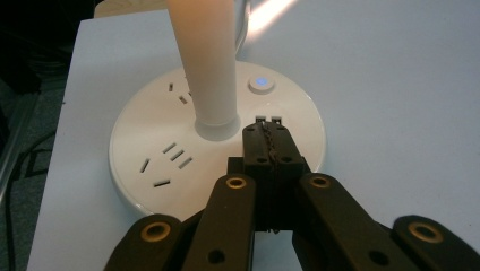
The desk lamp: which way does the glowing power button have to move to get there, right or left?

Left

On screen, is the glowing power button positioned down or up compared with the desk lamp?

Up

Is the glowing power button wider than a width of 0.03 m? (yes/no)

No

